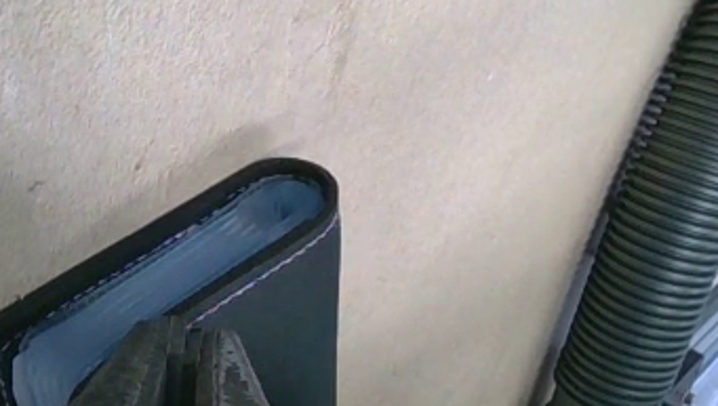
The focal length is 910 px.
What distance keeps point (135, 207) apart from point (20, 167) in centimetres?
2.9

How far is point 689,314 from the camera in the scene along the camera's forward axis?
39.1 centimetres

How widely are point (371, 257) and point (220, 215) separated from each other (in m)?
0.080

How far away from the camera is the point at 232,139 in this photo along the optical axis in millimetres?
177

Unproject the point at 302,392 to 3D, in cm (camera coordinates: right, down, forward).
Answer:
(-1.3, 4.0, 19.4)

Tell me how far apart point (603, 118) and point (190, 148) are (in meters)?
0.216

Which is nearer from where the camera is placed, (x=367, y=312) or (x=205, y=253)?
(x=205, y=253)

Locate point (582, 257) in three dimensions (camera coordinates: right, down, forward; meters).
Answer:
(0.092, 0.023, 0.399)

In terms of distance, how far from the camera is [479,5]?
0.767ft

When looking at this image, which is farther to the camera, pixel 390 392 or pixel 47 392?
pixel 390 392

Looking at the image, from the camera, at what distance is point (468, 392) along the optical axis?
14.01 inches

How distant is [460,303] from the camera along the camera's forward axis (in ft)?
1.015

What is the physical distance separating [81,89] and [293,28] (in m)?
0.051

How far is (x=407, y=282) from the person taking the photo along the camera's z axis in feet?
0.887

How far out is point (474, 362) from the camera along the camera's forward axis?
1.140 feet

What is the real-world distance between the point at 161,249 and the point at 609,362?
28.1cm

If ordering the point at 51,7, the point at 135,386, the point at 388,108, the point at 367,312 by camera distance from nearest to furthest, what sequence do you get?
the point at 135,386 < the point at 51,7 < the point at 388,108 < the point at 367,312

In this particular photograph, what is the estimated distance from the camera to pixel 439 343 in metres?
0.312

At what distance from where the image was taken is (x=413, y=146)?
0.781 ft

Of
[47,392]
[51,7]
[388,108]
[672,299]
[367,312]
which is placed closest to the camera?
[51,7]

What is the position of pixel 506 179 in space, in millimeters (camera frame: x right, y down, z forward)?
(45, -7, 297)

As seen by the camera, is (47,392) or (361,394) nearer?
(47,392)

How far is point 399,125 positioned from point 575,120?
0.116 metres
